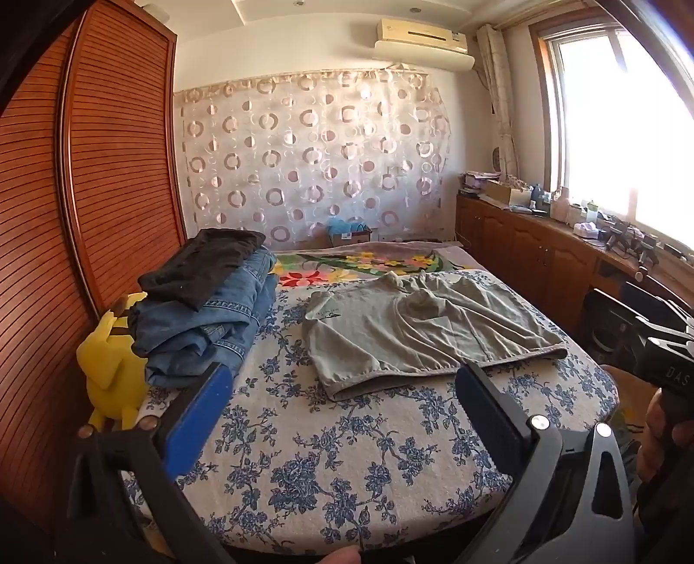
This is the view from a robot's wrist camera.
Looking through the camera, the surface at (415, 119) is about 184 centimetres away.
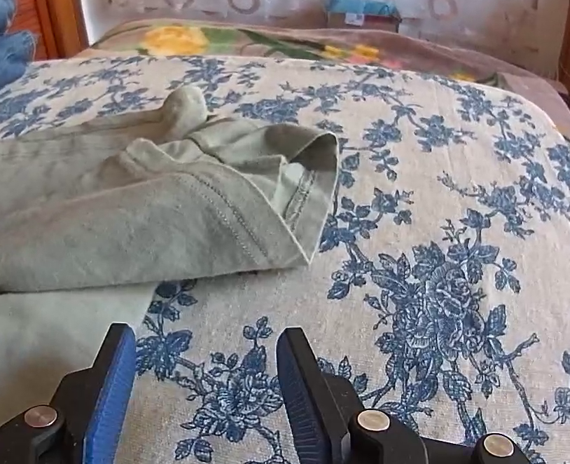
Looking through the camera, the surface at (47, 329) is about 13 centimetres away.
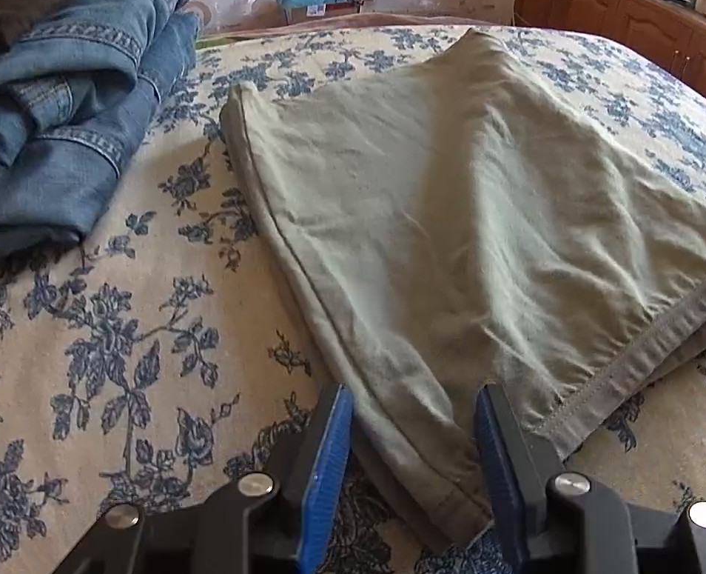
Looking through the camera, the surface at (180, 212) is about 21 centimetres away.
